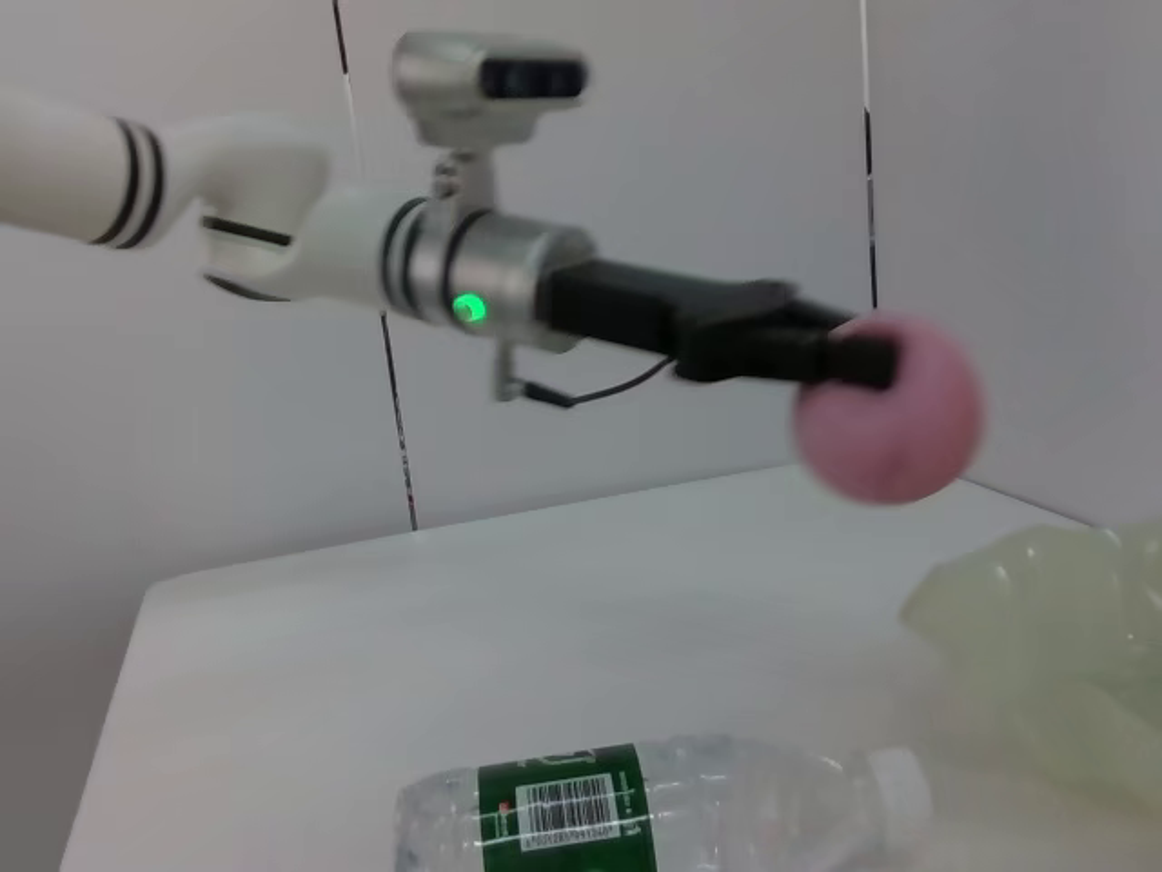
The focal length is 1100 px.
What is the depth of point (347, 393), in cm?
82.9
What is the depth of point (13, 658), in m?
0.808
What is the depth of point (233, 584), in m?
0.773
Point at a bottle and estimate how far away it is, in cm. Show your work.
Position in the image: (672, 811)
Endpoints: (396, 802), (928, 802)
Span in pixels = 928 - 396 = 532 px
Actual span ~ 17.7 cm
Distance from the camera = focal length * actual span / span in pixels = 1100 * 17.7 / 532 = 36.6 cm
